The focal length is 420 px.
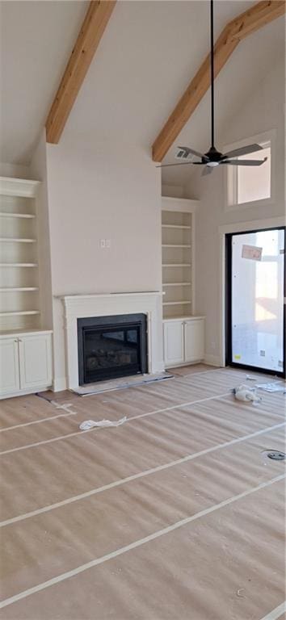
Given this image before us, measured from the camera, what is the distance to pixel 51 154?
5.34 metres

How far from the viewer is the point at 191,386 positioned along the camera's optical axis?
564cm

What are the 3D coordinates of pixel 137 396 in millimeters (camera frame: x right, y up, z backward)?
(-65, -1070, -5199)

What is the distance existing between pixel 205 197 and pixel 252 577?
228 inches

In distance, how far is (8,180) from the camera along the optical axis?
208 inches

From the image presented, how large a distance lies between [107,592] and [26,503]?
1024 mm

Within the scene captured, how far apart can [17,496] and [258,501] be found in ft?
5.36

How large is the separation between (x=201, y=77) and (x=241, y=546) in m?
5.29

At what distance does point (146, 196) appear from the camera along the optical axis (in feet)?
20.5

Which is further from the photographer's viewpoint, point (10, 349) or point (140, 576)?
point (10, 349)

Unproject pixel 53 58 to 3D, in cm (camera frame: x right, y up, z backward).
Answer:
(-97, 272, -456)

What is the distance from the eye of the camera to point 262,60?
563 cm

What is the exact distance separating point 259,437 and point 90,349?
276cm

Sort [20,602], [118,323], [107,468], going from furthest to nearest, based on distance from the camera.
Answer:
[118,323] → [107,468] → [20,602]

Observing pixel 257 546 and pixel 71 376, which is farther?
pixel 71 376

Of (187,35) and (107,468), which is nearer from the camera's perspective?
(107,468)

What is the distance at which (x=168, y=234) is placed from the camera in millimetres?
7297

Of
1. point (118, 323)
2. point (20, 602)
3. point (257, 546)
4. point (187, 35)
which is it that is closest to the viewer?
point (20, 602)

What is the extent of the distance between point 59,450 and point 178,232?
476 centimetres

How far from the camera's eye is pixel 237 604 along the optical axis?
1935 mm

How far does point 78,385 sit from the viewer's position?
223 inches

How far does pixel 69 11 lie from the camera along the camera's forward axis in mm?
4176

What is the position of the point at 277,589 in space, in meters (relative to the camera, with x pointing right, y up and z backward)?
(0.64, -1.34, -2.02)
